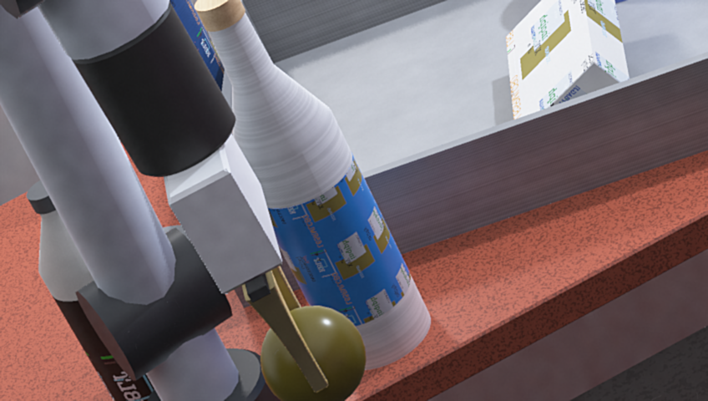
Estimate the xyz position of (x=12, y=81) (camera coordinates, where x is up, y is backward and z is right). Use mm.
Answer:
(76, -1462, -218)

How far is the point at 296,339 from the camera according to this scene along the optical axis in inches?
46.42

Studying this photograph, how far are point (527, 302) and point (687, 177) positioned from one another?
16.0 cm

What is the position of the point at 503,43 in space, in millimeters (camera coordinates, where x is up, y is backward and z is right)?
(136, -1985, 130)

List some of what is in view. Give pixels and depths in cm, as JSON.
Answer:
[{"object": "bottle", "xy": [316, 195], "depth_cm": 158.8}]

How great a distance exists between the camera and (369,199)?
5.329 feet

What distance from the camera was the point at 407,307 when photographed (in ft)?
5.428

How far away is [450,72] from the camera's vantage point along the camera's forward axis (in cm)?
198.1

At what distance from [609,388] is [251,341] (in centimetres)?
88.3

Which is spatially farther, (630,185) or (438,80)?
(438,80)

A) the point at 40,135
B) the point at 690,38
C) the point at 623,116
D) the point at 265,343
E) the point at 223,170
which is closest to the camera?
the point at 223,170

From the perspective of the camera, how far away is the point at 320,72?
2.081 metres

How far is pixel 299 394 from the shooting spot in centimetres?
121.1

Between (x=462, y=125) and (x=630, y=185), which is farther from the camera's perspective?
(x=462, y=125)

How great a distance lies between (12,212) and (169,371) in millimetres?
527

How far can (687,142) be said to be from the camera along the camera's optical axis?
1.721 metres

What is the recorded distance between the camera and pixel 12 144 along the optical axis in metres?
2.257

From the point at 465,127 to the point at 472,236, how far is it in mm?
162
